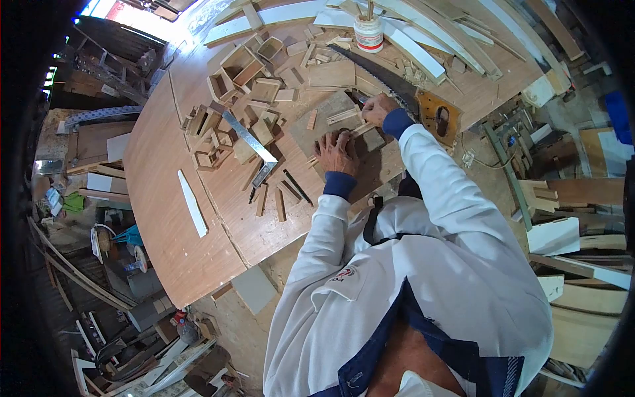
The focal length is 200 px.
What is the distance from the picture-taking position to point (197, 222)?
2.250ft

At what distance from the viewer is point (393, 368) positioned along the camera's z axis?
13.4 centimetres

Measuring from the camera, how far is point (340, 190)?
46.3 cm

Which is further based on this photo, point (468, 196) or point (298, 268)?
point (298, 268)

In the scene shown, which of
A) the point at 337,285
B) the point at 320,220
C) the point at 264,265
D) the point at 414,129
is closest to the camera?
the point at 337,285

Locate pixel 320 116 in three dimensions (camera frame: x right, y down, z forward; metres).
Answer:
(-0.020, -0.231, 0.496)

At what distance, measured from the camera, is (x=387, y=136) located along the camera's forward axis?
1.647 ft

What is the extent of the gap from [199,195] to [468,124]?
0.948 meters

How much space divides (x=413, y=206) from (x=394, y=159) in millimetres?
133

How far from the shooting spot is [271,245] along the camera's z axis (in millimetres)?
616

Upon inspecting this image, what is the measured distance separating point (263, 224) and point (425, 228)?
46.3cm

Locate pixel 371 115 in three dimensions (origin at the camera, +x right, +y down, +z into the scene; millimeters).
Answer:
(90, -188, 392)

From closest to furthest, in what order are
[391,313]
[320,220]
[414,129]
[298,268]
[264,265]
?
[391,313], [414,129], [298,268], [320,220], [264,265]

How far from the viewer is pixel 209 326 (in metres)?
1.781

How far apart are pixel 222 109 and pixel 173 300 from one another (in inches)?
41.68

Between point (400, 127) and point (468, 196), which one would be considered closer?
point (468, 196)

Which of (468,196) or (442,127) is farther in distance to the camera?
(442,127)

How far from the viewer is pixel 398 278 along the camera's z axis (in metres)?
0.241

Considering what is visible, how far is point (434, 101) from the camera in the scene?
43.1 cm

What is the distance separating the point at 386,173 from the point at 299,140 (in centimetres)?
24.5

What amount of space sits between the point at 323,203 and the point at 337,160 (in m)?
0.097

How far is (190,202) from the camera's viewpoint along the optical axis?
2.259 ft

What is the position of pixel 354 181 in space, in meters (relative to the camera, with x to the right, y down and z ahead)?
(0.057, -0.054, 0.455)
